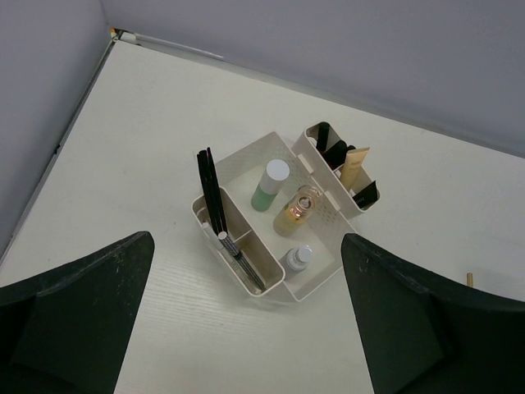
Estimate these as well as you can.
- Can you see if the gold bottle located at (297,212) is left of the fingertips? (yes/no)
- No.
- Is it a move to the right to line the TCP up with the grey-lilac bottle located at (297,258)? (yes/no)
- Yes.
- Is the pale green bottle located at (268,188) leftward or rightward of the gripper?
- Right.
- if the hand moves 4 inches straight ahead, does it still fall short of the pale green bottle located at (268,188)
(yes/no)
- Yes.
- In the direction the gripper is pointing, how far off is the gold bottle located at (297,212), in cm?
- About 17.1 centimetres.
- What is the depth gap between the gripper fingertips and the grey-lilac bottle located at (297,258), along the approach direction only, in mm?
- About 110 millimetres.
